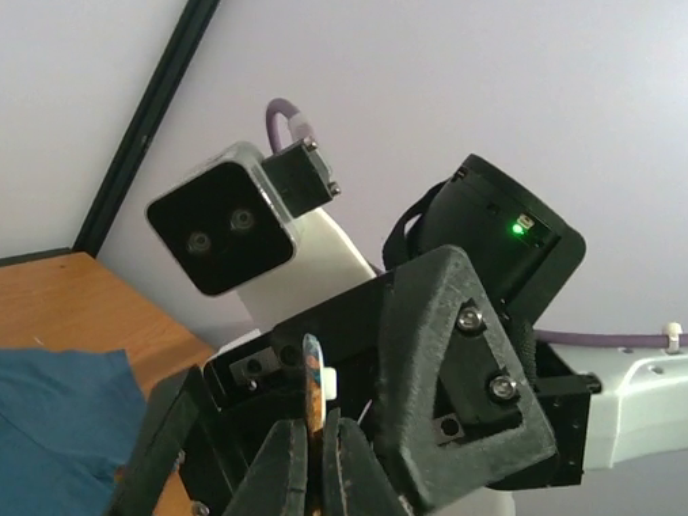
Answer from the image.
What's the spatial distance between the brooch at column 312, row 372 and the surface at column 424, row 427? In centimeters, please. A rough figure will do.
The distance is about 3 centimeters.
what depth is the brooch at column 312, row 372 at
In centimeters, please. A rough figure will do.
10 centimeters from the camera.
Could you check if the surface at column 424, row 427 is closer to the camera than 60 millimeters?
no
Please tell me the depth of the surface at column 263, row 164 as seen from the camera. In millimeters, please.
Depth: 178 millimeters.
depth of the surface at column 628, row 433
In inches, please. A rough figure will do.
11 inches from the camera.
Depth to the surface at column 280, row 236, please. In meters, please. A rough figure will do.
That's 0.18 meters.
